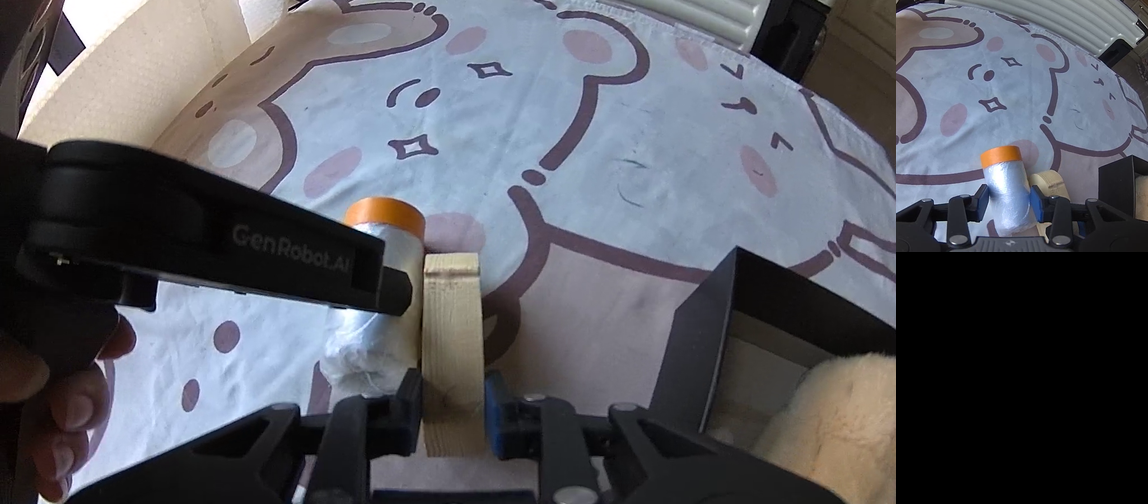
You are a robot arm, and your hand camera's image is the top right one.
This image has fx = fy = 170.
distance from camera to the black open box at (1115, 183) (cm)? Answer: 21.8 cm
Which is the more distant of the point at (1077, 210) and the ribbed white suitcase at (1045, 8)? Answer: The ribbed white suitcase at (1045, 8)
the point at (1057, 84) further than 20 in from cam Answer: Nope
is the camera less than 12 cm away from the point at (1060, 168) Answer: Nope
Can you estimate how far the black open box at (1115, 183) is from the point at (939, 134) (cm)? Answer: 24.8 cm
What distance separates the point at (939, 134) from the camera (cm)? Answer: 19.1 cm
